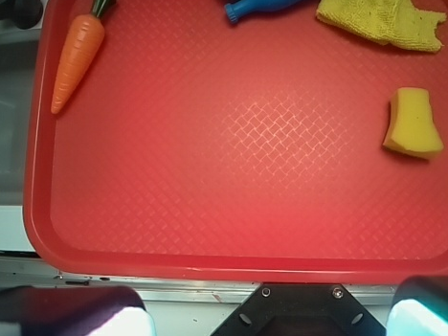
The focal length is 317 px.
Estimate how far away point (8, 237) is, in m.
0.312
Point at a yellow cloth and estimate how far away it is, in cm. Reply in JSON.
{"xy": [381, 5], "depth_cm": 28.7}
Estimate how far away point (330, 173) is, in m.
0.297
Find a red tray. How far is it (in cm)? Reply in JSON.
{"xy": [254, 265], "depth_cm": 28.1}
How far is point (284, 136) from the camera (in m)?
0.300
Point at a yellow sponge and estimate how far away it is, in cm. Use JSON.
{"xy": [412, 124], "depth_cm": 27.5}
